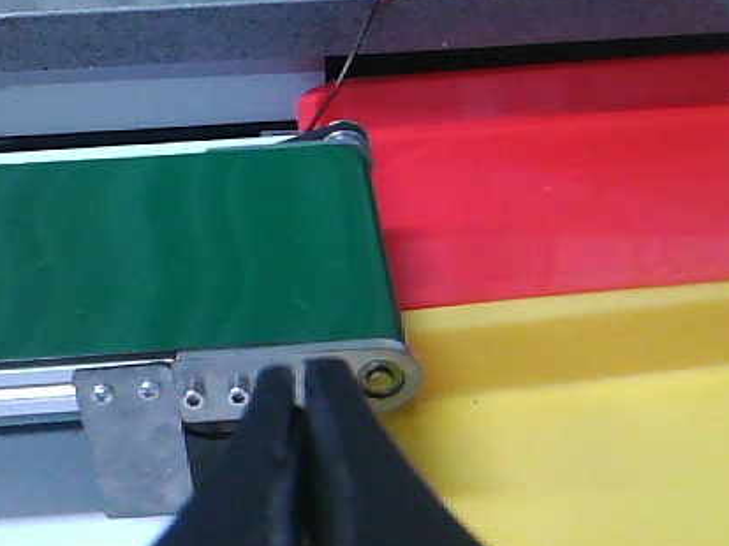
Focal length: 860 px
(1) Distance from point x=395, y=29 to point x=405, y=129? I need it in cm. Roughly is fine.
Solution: 7 cm.
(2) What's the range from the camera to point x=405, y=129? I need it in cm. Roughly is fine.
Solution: 58 cm.
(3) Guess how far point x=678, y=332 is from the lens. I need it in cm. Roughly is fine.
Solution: 38 cm.
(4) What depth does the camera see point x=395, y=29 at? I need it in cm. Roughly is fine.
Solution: 54 cm.
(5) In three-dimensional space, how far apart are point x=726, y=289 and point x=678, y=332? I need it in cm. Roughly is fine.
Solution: 3 cm.
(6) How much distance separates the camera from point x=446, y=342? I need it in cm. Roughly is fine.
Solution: 36 cm.
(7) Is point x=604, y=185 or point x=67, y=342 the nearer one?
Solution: Point x=67, y=342.
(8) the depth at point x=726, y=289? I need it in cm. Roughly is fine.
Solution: 38 cm.
